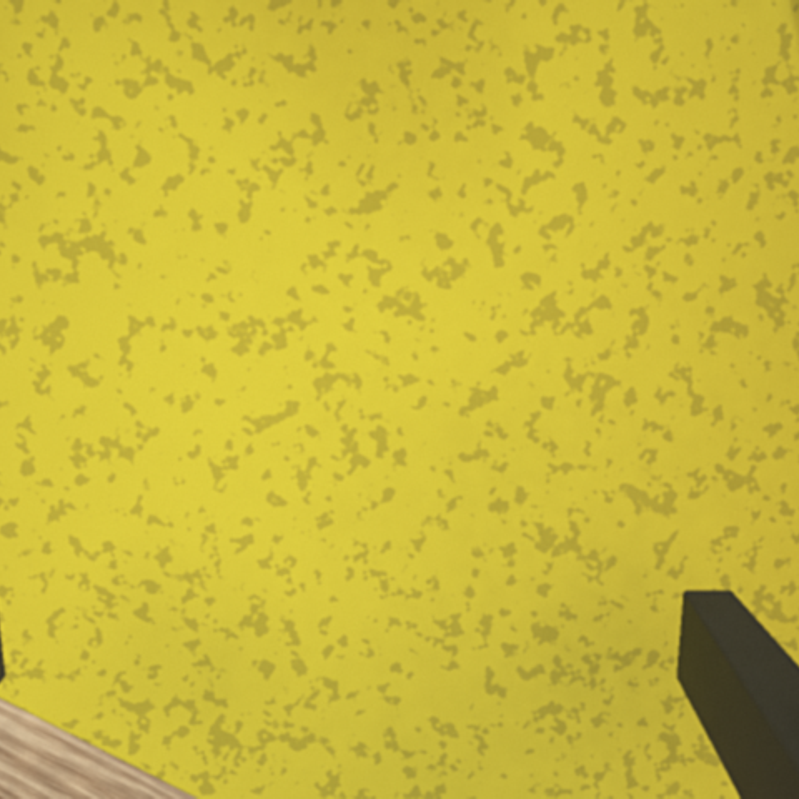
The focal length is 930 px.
The along-axis distance from the fingertips to the surface at column 340, row 12 works out to 118 mm.
In the wrist camera image, the vertical offset of the surface at column 340, row 12 from the gripper's pointing line is 104 mm up.
